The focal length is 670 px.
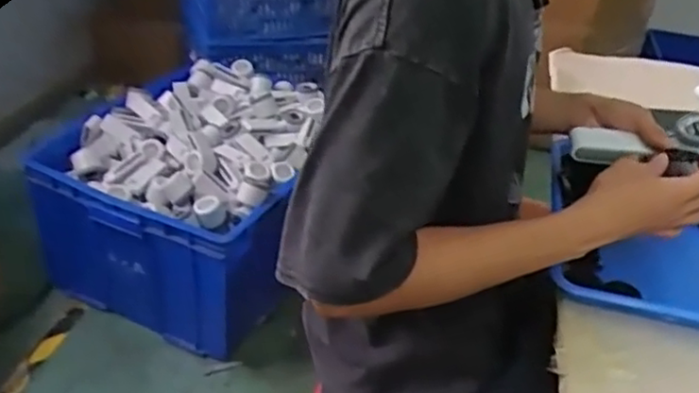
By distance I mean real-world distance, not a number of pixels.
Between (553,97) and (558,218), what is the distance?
26.8 centimetres

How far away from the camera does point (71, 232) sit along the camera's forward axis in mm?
1462

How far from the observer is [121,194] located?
1431 mm

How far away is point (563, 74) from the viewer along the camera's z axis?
47.00 inches

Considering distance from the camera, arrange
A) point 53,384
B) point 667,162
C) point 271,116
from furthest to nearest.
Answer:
point 271,116, point 53,384, point 667,162

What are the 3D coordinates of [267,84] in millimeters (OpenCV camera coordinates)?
(-212, -290, 1725)

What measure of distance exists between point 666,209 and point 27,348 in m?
1.38

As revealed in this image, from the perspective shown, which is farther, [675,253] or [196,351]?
[196,351]

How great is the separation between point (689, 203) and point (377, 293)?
31.2 centimetres

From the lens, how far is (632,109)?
0.75 m

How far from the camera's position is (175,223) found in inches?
51.31

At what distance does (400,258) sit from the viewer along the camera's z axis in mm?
547

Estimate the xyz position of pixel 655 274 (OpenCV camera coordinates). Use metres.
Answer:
(0.343, 0.087, 0.747)

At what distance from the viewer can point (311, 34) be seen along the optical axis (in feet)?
6.42

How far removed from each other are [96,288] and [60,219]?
187mm

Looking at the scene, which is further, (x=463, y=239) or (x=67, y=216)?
(x=67, y=216)

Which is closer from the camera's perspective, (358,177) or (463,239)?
(358,177)

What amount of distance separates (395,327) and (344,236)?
0.25 metres

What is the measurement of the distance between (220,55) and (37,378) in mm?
964

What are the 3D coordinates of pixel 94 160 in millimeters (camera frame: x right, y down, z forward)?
(-583, -83, 1525)

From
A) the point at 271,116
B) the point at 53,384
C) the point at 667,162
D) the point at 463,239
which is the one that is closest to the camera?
the point at 463,239

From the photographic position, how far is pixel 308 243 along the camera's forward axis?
56.5 cm

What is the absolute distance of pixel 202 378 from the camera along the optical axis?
143.8cm
